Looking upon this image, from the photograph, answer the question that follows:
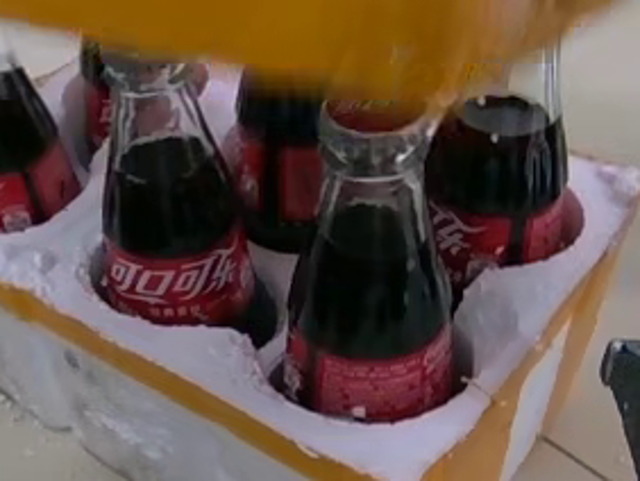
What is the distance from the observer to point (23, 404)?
1.224ft

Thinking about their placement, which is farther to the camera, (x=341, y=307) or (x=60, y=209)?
(x=60, y=209)

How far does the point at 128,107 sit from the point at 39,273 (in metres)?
0.07

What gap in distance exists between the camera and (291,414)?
0.26 m

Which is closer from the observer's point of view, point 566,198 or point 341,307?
point 341,307

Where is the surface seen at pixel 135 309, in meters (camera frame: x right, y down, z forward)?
(-0.063, 0.023, 0.299)

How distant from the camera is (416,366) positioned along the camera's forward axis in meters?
0.26

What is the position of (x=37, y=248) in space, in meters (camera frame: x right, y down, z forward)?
(-0.104, 0.002, 0.320)

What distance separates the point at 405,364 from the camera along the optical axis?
257mm

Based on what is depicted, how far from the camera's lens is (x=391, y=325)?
252 millimetres

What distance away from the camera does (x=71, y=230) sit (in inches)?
13.05

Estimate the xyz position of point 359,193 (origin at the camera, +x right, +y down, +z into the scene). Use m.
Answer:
(0.010, -0.012, 0.240)

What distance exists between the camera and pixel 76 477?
355 millimetres

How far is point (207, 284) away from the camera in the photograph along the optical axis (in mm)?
297

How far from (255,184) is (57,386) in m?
0.11

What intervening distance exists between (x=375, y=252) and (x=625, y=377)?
0.14 m

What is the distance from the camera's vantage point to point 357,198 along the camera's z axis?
0.24 metres

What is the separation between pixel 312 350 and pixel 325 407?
19 mm

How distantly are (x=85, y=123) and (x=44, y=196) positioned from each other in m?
0.05

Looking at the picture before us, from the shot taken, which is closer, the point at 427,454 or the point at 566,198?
the point at 427,454

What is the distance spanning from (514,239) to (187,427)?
12.4 cm
